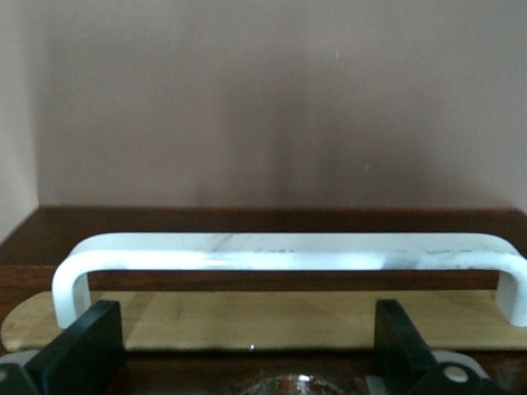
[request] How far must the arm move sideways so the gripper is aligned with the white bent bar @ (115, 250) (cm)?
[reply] Roughly 4.2 cm left.
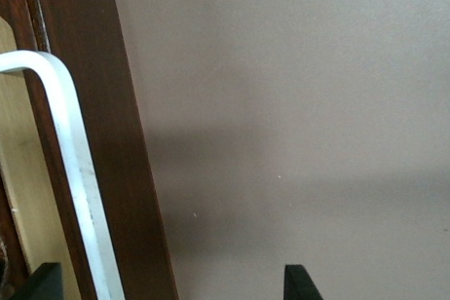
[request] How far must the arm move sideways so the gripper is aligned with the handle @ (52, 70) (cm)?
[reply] Roughly 5.0 cm left.
